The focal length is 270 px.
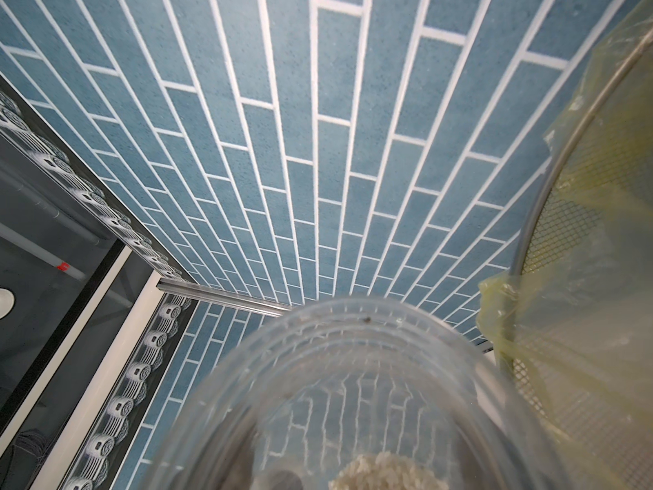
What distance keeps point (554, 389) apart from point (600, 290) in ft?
0.183

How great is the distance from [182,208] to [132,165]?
0.093 meters

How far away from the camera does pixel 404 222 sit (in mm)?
392

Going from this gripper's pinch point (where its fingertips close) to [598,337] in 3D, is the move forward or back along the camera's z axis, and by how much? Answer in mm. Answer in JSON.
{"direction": "forward", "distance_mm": 35}

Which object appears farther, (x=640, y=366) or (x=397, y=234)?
(x=397, y=234)

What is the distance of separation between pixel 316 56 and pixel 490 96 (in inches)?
6.10

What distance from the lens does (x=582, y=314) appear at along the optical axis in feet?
0.431

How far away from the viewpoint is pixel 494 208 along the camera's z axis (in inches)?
12.95

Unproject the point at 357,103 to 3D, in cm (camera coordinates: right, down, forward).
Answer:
(3.2, -12.9, 27.2)

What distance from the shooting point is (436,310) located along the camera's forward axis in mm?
614

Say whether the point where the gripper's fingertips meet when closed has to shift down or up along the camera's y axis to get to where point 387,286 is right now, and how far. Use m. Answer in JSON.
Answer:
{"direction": "down", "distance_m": 0.028}

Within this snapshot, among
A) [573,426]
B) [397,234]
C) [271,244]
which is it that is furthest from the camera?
[271,244]

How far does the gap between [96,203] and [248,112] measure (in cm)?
44.2

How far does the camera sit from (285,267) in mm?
615

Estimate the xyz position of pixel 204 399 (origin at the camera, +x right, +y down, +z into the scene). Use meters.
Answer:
(-0.036, 0.043, 0.083)

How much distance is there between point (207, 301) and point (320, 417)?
2.803 ft

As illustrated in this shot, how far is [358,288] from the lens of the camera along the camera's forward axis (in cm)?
61.3

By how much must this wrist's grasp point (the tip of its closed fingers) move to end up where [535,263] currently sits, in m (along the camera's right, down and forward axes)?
(0.116, -0.043, 0.060)

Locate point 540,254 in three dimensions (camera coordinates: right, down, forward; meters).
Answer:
(0.127, 0.005, 0.153)

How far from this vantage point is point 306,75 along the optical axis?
26.5cm

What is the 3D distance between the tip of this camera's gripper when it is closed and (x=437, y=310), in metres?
0.583

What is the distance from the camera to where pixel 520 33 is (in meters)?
0.195

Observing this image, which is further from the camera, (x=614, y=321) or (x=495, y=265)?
(x=495, y=265)

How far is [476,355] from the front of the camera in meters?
0.084

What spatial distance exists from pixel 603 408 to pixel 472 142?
226mm

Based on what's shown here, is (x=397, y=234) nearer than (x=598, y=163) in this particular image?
No

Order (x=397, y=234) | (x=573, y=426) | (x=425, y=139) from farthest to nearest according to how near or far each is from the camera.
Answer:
1. (x=397, y=234)
2. (x=425, y=139)
3. (x=573, y=426)
